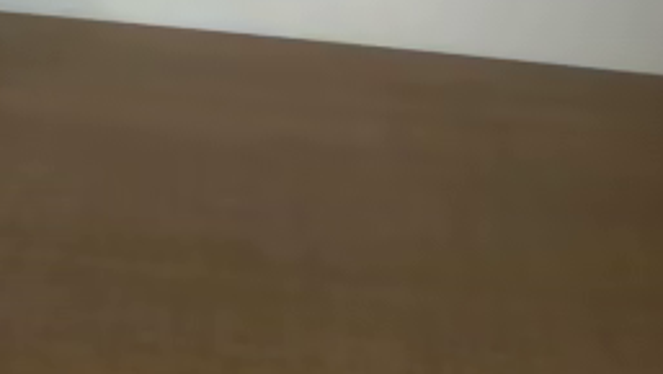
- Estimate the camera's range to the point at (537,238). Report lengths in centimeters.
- 44.6 centimeters.
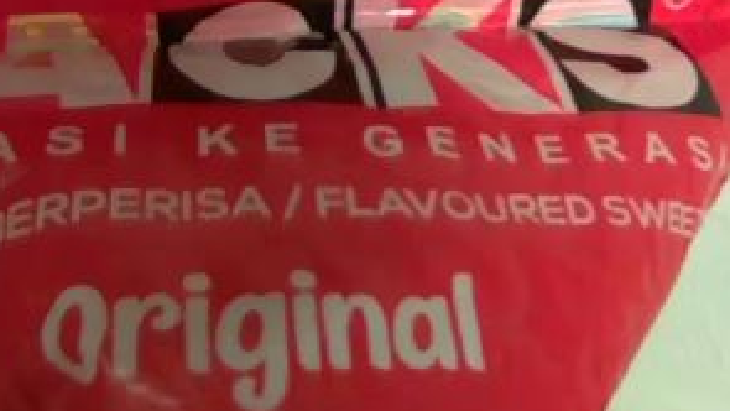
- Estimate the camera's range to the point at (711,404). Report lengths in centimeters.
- 24.1 centimeters.
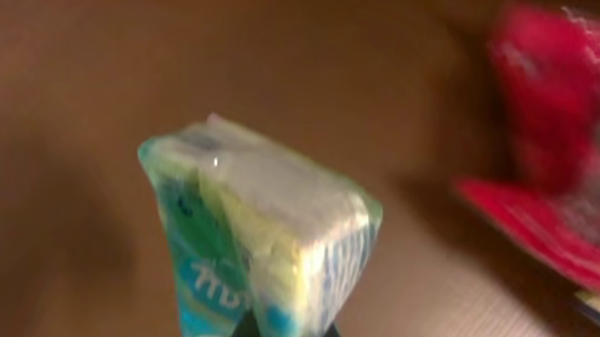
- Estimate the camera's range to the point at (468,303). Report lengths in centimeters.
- 21.5 centimeters.
